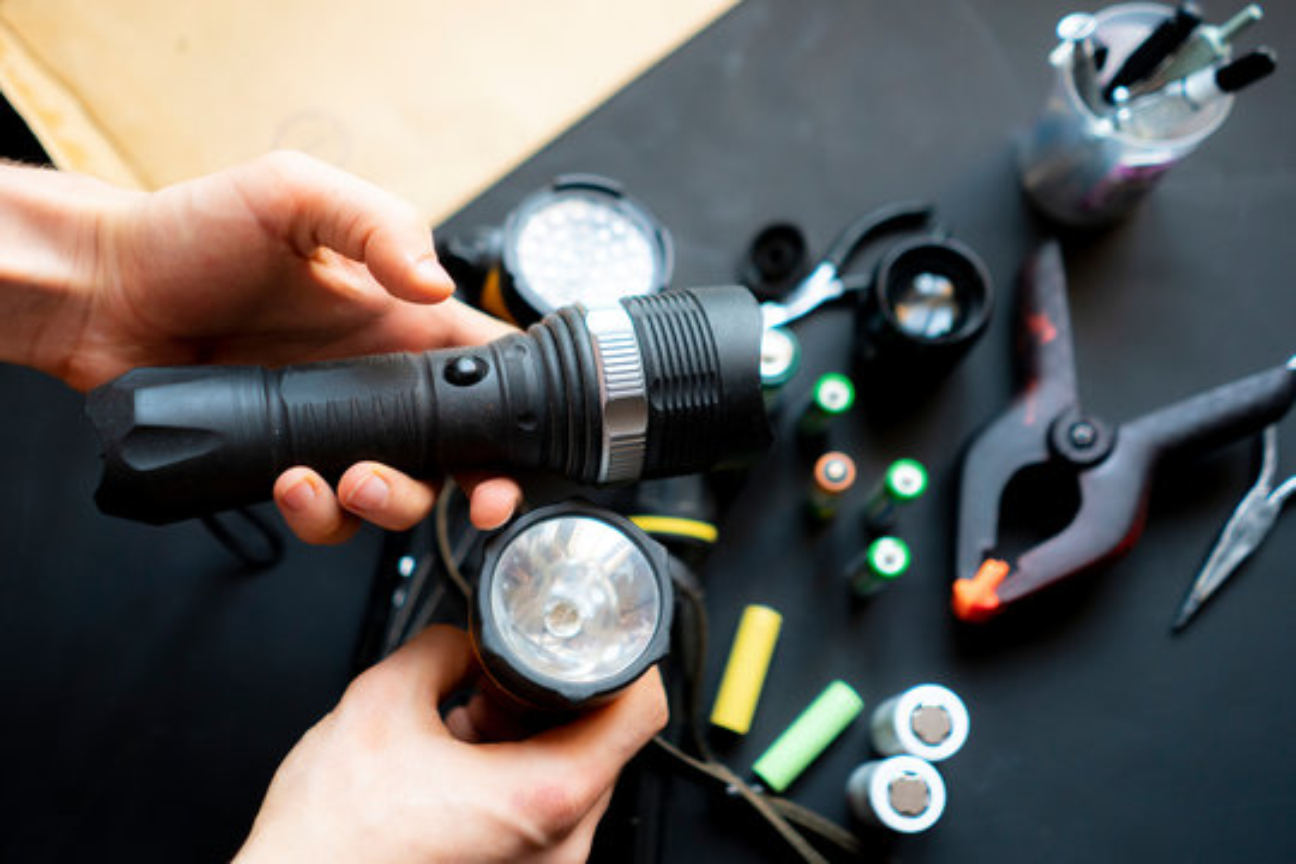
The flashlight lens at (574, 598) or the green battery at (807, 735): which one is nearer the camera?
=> The flashlight lens.
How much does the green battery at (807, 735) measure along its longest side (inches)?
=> 1.6 inches.
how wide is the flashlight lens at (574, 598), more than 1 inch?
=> Yes.
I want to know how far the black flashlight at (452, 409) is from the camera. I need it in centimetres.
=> 34.3 centimetres.
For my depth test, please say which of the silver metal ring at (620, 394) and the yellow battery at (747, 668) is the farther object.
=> The yellow battery.
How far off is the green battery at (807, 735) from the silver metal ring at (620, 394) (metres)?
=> 0.147 metres.
